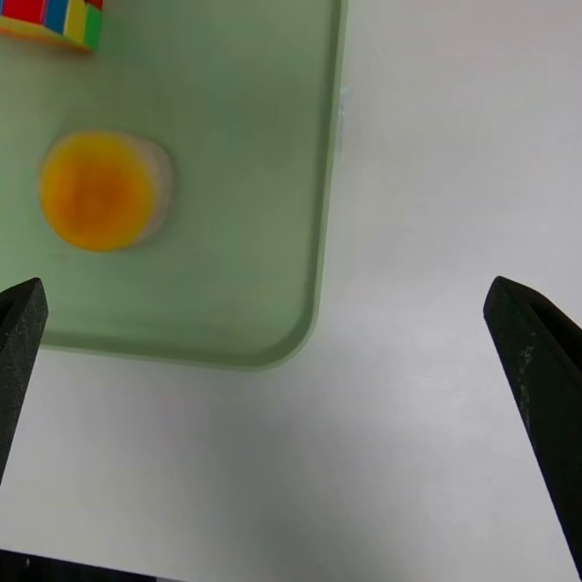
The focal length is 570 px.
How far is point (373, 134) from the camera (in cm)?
26.7
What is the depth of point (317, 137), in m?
0.270
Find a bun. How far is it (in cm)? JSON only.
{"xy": [103, 190], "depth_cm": 25.1}
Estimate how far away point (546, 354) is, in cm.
9.5
